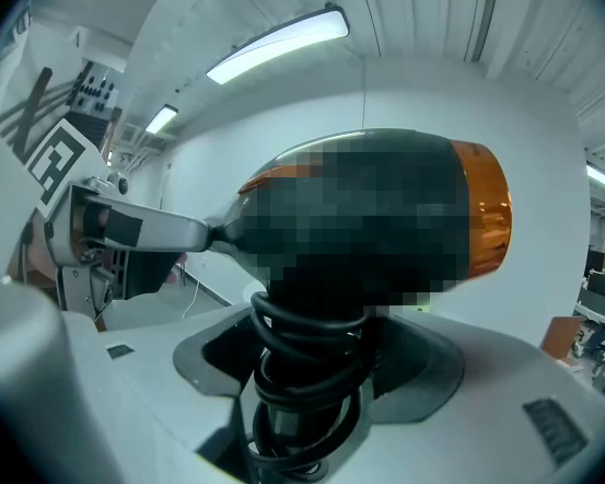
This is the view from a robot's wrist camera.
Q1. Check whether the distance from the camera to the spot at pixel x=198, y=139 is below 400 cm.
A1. yes

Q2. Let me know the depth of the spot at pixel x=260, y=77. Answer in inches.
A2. approximately 46.5 in

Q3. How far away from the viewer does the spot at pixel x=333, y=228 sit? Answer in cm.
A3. approximately 6.6 cm

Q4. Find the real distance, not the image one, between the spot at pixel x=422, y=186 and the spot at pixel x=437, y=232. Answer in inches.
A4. approximately 0.8 in

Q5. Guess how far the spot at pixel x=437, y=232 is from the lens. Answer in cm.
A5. approximately 5.4 cm

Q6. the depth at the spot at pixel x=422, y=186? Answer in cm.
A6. approximately 5.5 cm

